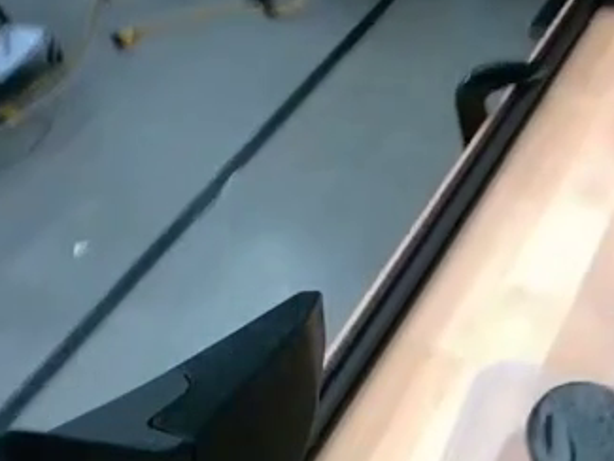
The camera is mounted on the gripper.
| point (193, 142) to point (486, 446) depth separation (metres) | 1.91 |
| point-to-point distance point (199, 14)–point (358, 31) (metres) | 0.90 |
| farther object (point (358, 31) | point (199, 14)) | point (199, 14) |
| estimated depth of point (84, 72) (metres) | 2.90 |
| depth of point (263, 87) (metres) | 2.35 |
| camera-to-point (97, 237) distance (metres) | 2.08 |
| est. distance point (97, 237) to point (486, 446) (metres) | 1.90 |
